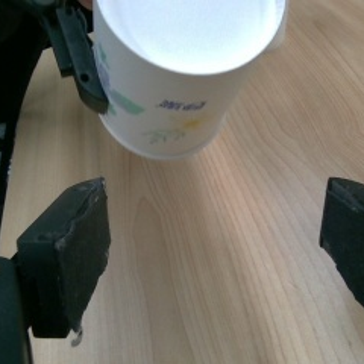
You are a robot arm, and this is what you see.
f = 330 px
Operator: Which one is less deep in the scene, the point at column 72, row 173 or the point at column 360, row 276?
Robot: the point at column 360, row 276
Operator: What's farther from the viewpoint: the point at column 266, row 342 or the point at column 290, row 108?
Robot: the point at column 290, row 108
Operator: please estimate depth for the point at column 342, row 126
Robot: approx. 10.2in
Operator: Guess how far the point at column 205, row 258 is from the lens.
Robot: approx. 8.6in
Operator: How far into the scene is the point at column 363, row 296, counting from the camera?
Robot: approx. 3.1in
